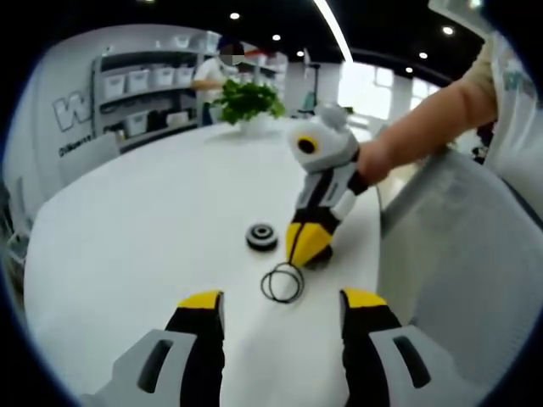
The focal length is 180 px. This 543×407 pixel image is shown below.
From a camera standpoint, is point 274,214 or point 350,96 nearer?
point 274,214

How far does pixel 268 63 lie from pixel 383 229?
13.901ft

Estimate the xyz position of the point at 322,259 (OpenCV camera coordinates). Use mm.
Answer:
(55, 61, 211)

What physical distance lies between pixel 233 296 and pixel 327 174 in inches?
7.35

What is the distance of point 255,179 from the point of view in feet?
1.396

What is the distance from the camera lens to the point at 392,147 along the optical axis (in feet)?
0.728

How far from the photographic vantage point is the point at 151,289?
6.50 inches

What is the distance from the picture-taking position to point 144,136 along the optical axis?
153.0 cm

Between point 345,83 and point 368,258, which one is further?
point 345,83

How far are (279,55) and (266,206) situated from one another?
4.716m

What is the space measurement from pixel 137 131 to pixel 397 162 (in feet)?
8.010

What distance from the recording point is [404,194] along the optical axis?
0.942 feet

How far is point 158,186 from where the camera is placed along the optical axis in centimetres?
38.6

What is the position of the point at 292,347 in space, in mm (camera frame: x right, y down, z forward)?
(13, 130, 133)

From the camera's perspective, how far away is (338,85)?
388.9 centimetres

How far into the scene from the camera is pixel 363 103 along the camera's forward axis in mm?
3846

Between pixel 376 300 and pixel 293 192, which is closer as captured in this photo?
pixel 376 300

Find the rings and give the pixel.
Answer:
(282, 282)
